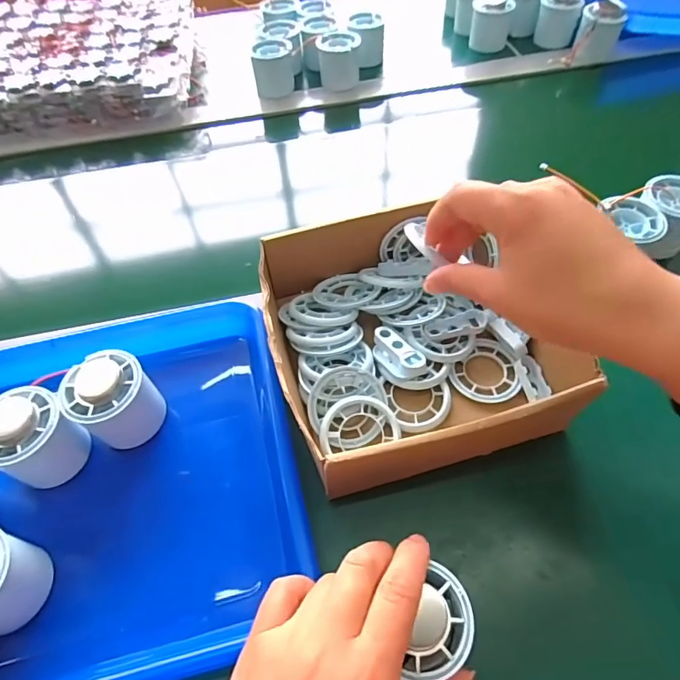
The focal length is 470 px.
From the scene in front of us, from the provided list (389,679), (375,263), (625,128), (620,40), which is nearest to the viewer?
(389,679)

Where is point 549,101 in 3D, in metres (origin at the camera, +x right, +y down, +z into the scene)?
(0.321, -0.365, 0.726)

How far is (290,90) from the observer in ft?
2.083

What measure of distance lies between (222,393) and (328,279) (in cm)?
13.3

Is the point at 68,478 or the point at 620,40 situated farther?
the point at 620,40

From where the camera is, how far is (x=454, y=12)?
0.716 m

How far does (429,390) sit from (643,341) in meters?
0.165

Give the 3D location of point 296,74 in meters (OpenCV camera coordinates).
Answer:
(-0.060, -0.369, 0.659)

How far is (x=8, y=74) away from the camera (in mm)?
578

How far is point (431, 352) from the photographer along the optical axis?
0.371 metres

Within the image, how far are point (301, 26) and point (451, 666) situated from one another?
712 mm

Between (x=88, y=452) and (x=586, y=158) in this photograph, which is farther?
(x=586, y=158)

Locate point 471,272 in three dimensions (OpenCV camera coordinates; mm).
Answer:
(76, -39, 273)

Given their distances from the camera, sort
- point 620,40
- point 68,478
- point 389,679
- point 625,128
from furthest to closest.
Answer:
1. point 625,128
2. point 620,40
3. point 68,478
4. point 389,679

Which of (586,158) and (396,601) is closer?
(396,601)

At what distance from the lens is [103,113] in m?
0.590

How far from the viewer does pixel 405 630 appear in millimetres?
216

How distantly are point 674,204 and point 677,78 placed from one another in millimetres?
419

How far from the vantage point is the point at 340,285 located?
41.4 centimetres

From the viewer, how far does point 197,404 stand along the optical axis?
0.371 m

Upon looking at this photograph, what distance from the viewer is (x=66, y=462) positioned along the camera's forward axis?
335 mm

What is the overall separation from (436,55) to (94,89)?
20.79 inches

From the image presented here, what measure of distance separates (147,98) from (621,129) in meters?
0.714
